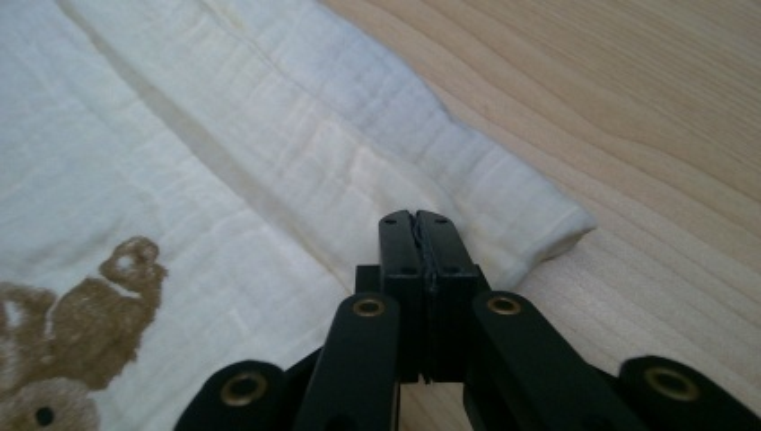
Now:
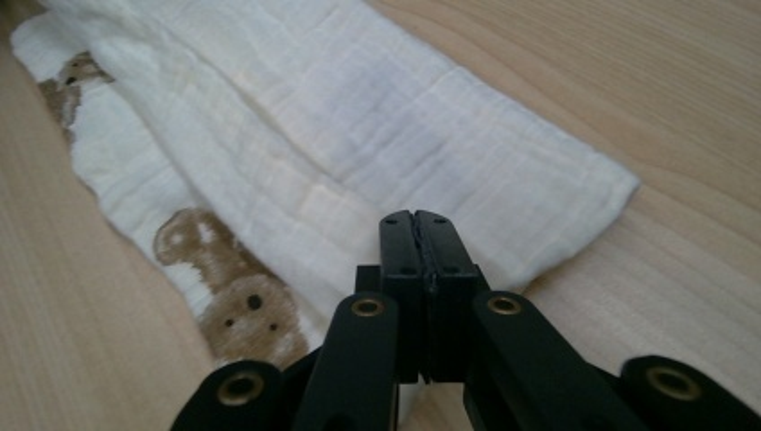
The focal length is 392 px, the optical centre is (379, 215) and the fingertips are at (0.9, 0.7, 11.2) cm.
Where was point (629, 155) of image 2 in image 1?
[596, 126]
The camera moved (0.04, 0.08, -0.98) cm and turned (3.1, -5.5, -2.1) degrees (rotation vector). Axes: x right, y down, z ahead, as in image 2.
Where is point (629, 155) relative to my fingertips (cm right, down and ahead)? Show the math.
Match in image 1: (596, 126)
Lens distortion: small
With the camera's turn undone = (596, 126) rotated by (-3.1, 5.5, 2.1) degrees = (648, 152)
Disparity in x = 648 - 629 = 19 px
Pixels from centre = 648 - 379 = 269 px
Depth = (focal length * move right - pixels from centre * move ahead) / disparity = (392 * 0.04 - 269 * (-0.98)) / 19 = (15.68 - (-263.62)) / 19 = 279.3 / 19 = 14.7 cm
Right of the camera = (x - centre x) * depth / focal length = (629 - 379) * 14.7 / 392 = 9.4 cm
Down from the camera = (y - centre y) * depth / focal length = (155 - 215) * 14.7 / 392 = -2.2 cm
Offset = (right, down, depth) - fingertips = (9.4, -2.2, 14.7) - (0.9, 0.7, 11.2) = (8.5, -2.9, 3.5) cm
Is that point where the fingertips would close? no
